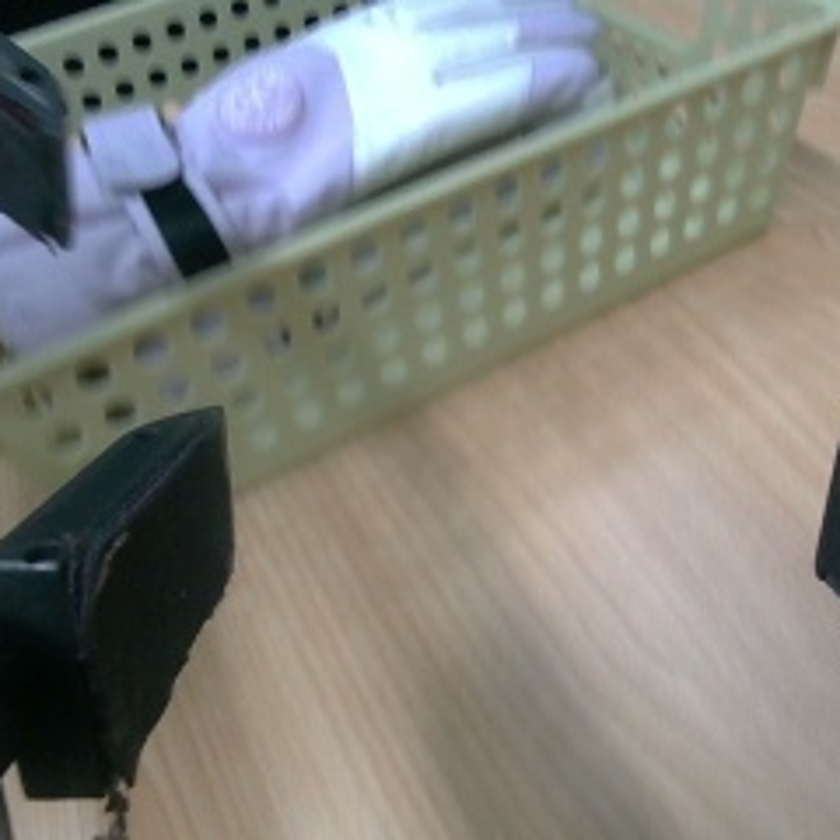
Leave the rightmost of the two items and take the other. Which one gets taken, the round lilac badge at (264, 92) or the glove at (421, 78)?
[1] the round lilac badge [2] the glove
1
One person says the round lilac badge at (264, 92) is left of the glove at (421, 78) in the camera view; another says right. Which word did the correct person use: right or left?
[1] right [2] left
2
